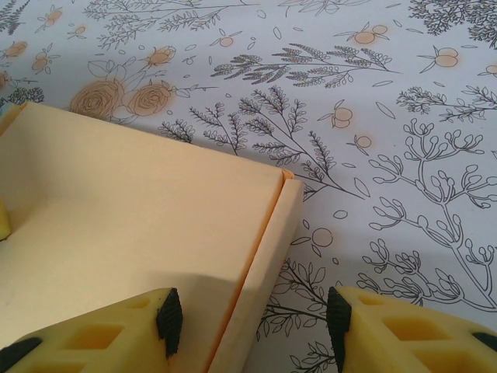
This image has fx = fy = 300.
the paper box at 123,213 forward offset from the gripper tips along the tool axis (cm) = 2.9
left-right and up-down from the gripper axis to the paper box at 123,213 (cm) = left 4.9, up 1.5
